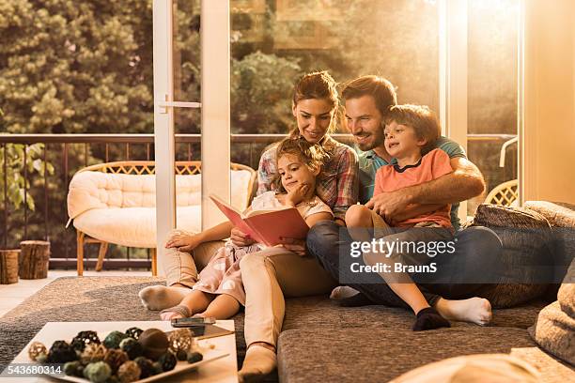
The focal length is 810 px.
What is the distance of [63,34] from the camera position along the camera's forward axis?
812cm

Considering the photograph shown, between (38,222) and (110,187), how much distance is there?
3451 millimetres

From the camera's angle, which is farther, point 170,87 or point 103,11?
point 103,11

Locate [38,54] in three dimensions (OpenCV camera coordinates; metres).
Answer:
(-2.50, -1.37, 8.15)

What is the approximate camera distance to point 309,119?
2.84 m

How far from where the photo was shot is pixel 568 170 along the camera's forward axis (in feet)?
10.8

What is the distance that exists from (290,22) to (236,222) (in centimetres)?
114

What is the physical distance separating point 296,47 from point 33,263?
2627 mm

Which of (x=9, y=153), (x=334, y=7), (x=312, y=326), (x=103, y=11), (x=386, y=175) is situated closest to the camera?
(x=312, y=326)

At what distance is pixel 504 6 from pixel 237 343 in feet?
6.10

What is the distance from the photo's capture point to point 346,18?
10.7 ft

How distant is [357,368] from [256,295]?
2.16 ft

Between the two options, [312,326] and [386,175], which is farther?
[386,175]

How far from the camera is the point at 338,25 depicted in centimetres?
327

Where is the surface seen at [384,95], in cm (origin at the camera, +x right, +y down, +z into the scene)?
(34, -33, 281)

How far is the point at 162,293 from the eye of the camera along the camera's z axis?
2.47 meters

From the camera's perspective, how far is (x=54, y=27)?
810 cm

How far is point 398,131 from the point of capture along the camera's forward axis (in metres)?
2.58

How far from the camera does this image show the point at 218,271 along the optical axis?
8.61ft

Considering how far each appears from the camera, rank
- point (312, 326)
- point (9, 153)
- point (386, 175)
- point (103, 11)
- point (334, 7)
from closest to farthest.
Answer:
point (312, 326) → point (386, 175) → point (334, 7) → point (9, 153) → point (103, 11)

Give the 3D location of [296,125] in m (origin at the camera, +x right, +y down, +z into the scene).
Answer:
(0.03, -0.26, 3.15)

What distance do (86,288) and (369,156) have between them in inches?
42.6

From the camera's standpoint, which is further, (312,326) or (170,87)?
(170,87)
